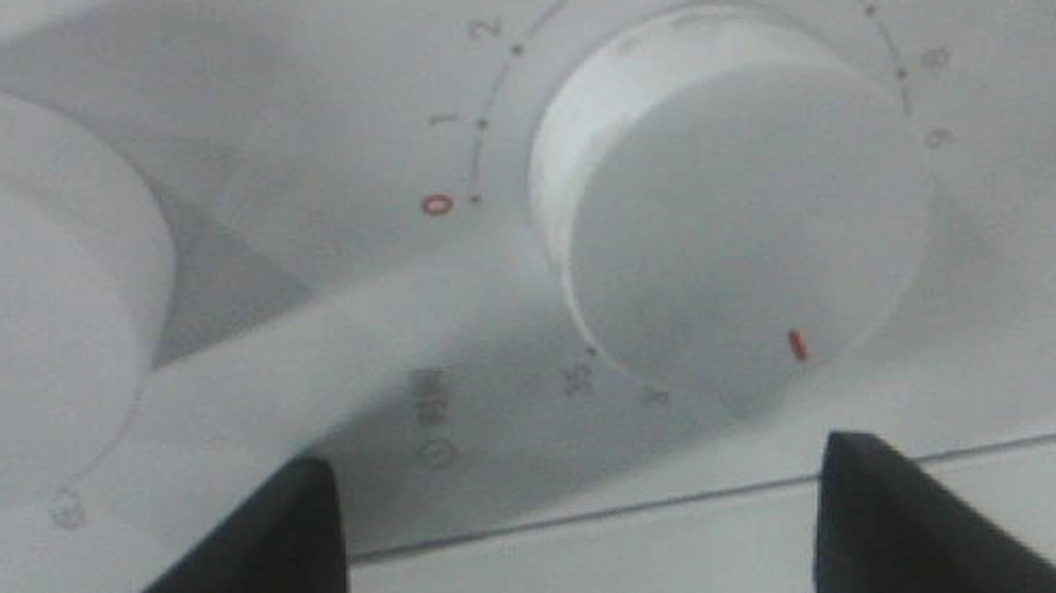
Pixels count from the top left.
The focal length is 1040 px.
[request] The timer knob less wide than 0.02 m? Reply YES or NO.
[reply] NO
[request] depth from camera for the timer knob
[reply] 0.094 m
